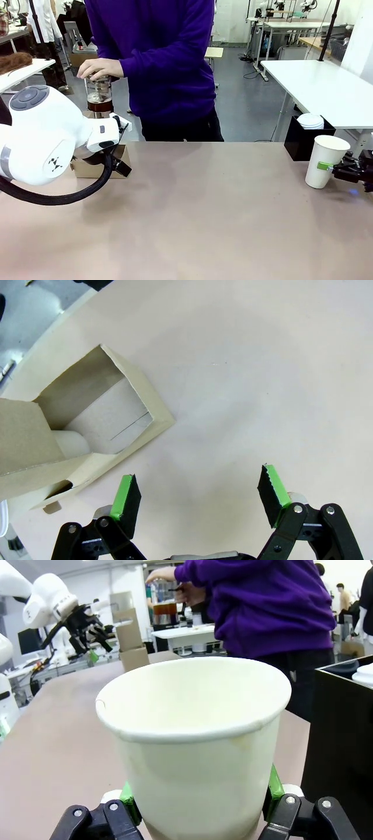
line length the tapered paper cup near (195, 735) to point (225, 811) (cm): 4
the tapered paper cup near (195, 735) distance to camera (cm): 6
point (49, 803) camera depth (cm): 26
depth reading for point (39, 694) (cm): 78
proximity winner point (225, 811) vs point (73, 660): point (225, 811)
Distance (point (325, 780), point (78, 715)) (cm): 52
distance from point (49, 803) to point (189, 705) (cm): 25
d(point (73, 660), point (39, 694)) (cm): 173
